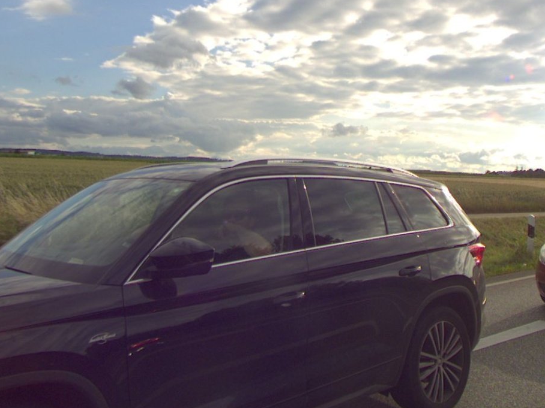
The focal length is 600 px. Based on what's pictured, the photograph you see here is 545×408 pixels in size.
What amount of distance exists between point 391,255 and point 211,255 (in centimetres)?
111

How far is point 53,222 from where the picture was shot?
361cm

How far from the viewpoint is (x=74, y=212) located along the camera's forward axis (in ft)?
12.2

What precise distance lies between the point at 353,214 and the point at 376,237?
52 cm

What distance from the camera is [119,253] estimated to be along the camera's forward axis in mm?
4146

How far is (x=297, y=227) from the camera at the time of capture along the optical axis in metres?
3.27

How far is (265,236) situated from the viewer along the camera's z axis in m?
3.26

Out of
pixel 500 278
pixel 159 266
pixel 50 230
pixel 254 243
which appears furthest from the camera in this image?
pixel 500 278

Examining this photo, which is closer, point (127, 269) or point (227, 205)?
point (227, 205)

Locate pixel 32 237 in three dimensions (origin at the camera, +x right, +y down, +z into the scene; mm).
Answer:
(-1447, 193, 3567)

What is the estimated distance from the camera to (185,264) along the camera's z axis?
392cm

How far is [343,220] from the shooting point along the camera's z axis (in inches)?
156

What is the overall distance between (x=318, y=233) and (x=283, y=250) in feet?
0.70

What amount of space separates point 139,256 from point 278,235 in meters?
1.38

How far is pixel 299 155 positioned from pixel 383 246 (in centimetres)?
78

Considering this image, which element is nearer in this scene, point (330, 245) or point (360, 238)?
point (330, 245)

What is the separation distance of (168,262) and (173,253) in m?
0.07

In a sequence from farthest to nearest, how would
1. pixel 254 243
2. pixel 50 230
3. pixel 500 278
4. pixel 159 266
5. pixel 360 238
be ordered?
pixel 500 278, pixel 159 266, pixel 50 230, pixel 360 238, pixel 254 243

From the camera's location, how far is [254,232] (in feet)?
10.5

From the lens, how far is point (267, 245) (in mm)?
3085

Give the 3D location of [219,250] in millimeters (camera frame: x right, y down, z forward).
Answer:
(-320, 269, 3609)

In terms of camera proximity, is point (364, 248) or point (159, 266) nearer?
point (364, 248)

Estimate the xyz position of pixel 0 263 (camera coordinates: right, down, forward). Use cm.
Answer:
(-140, 29, 305)
